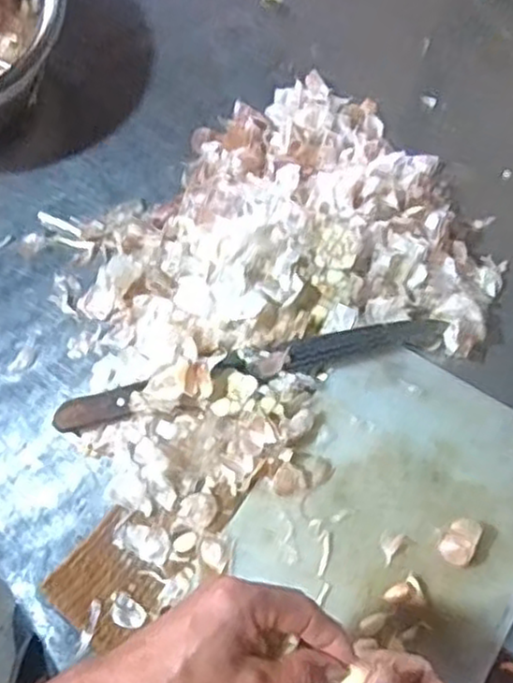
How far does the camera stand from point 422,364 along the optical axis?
68.3 centimetres

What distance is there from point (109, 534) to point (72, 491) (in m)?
0.052

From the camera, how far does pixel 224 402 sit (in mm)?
625

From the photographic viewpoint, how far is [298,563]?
0.588 metres

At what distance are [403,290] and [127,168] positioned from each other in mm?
306

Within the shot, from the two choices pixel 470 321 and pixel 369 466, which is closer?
pixel 369 466

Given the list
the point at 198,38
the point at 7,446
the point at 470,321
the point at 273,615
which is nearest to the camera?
the point at 273,615

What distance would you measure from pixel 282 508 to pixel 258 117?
1.375 ft

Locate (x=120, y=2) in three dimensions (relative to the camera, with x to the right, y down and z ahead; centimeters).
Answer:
(-15.7, -37.9, 86.1)

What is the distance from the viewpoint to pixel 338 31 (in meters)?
0.876

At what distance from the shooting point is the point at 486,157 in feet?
2.716

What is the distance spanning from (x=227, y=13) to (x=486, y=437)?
0.557 meters

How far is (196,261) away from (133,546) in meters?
0.261

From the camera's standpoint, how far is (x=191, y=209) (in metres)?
0.706

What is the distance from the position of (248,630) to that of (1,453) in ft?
1.114

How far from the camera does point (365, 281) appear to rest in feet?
2.272

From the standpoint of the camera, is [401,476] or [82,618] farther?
[401,476]

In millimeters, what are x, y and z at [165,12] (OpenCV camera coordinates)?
(-106, -367, 864)

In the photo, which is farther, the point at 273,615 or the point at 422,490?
the point at 422,490

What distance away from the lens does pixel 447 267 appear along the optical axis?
2.329 feet

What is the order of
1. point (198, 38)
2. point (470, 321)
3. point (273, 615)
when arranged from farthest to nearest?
point (198, 38)
point (470, 321)
point (273, 615)

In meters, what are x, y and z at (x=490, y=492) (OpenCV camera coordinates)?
(0.202, 0.133, 0.636)

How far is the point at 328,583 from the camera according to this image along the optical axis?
0.584m
